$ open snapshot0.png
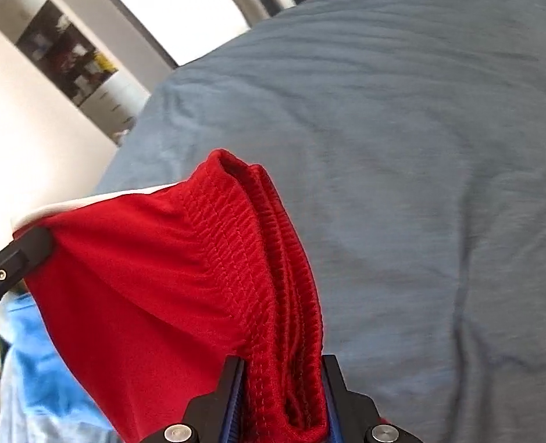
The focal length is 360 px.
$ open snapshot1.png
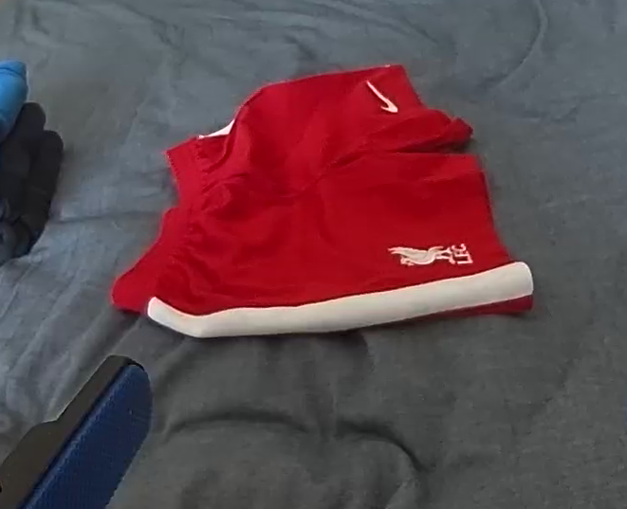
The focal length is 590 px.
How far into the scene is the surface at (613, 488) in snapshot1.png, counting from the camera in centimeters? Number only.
20.0
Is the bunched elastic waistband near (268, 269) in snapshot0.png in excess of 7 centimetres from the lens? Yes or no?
yes
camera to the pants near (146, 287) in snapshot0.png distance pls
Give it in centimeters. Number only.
13.2
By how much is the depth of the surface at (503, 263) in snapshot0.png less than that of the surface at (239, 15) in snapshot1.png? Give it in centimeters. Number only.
62.7
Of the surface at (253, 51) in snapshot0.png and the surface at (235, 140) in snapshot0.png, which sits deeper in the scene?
surface at (253, 51) in snapshot0.png
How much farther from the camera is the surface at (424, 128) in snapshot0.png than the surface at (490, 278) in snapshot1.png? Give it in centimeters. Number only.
9.3
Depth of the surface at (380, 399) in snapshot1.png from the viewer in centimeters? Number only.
31.0
